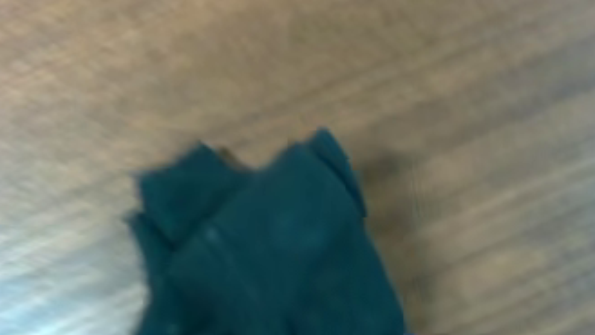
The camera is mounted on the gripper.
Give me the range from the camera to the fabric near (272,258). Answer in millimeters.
121 mm.

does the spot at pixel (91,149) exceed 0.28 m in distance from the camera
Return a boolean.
False

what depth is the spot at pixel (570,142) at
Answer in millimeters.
131 mm.

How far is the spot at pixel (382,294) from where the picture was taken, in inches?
4.8 in.

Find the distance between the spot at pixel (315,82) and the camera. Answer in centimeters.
14.0 cm.

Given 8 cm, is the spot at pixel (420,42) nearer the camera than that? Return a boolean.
False

